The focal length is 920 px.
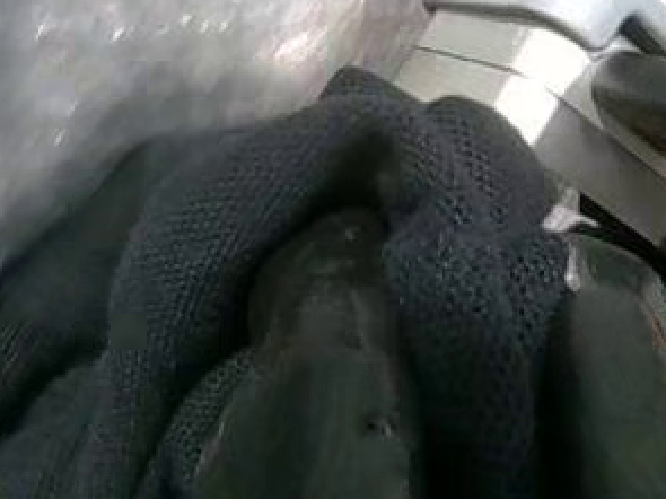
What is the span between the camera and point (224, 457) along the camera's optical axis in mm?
67

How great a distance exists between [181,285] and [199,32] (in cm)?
3.5

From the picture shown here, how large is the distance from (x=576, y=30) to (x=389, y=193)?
1.92 inches

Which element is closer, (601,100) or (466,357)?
(466,357)

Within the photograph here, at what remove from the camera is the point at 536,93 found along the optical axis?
0.12m

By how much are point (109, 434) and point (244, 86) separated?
5.4 cm

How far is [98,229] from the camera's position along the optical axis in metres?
0.11

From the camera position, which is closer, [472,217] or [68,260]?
[472,217]

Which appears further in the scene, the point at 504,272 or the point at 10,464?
the point at 10,464

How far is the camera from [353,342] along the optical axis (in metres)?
0.07

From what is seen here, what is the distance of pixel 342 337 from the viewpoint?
0.07 meters

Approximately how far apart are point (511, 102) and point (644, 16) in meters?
0.02

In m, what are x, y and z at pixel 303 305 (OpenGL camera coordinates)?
(-0.002, -0.004, -0.077)

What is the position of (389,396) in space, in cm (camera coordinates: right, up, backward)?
(0.4, -1.0, -6.3)

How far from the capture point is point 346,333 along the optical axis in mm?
70

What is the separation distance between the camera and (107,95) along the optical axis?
0.10 metres

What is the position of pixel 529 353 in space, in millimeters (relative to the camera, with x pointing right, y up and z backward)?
(15, -8, -71)

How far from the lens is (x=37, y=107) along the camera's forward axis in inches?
3.62

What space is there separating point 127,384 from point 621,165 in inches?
2.89

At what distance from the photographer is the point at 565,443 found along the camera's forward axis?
6.4cm
